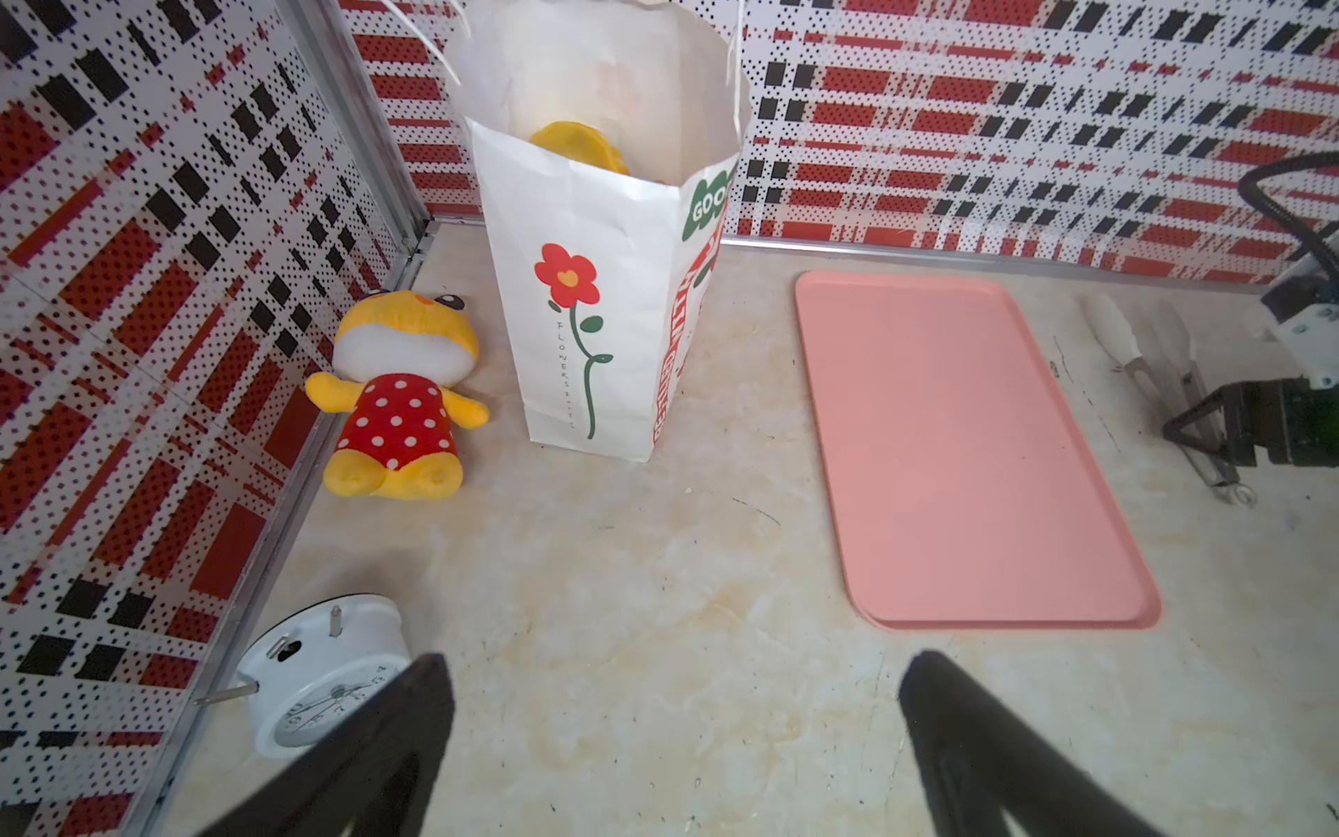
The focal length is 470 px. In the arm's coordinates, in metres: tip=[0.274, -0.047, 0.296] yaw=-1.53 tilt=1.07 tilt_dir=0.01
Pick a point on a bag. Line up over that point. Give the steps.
Bag: at (602, 242)
Spot straight below the gripper: (650, 740)
Offset right in the image ≈ -0.034 m
Offset up in the image ≈ 0.198 m
Image right, in the arm's axes = (cos(yaw), sin(yaw)) = (cos(-1.53), sin(-1.53)) = (0.041, -0.999)
Image up, in the arm's axes = (-sin(yaw), cos(yaw)) = (0.999, 0.041)
Move = offset right × image right + offset up × image up = -0.034 × (0.041, -0.999) + 0.198 × (0.999, 0.041) = (0.196, 0.042) m
Target = tip + move = (0.274, -0.047) + (0.196, 0.042) = (0.470, -0.005) m
Length of the move = √(0.196² + 0.042²) = 0.200 m
Lined up already (within 0.02 m)? 0.200 ≥ 0.02, so no
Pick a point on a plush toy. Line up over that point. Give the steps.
Plush toy: at (406, 344)
Spot straight below the gripper: (650, 740)
Offset right in the image ≈ -0.214 m
Offset up in the image ≈ 0.263 m
Image right, in the arm's axes = (cos(yaw), sin(yaw)) = (cos(-1.53), sin(-1.53)) = (0.041, -0.999)
Image up, in the arm's axes = (-sin(yaw), cos(yaw)) = (0.999, 0.041)
Move = offset right × image right + offset up × image up = -0.214 × (0.041, -0.999) + 0.263 × (0.999, 0.041) = (0.254, 0.225) m
Target = tip + move = (0.274, -0.047) + (0.254, 0.225) = (0.528, 0.178) m
Length of the move = √(0.254² + 0.225²) = 0.339 m
Lined up already (within 0.02 m)? 0.339 ≥ 0.02, so no
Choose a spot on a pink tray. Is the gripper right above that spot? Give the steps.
Pink tray: at (983, 533)
Spot straight below the gripper: (650, 740)
Offset right in the image ≈ 0.293 m
Offset up in the image ≈ 0.143 m
Image right, in the arm's axes = (cos(yaw), sin(yaw)) = (cos(-1.53), sin(-1.53)) = (0.041, -0.999)
Image up, in the arm's axes = (-sin(yaw), cos(yaw)) = (0.999, 0.041)
Move = offset right × image right + offset up × image up = 0.293 × (0.041, -0.999) + 0.143 × (0.999, 0.041) = (0.155, -0.287) m
Target = tip + move = (0.274, -0.047) + (0.155, -0.287) = (0.429, -0.334) m
Length of the move = √(0.155² + (-0.287)²) = 0.326 m
Lined up (within 0.02 m)? 0.326 ≥ 0.02, so no
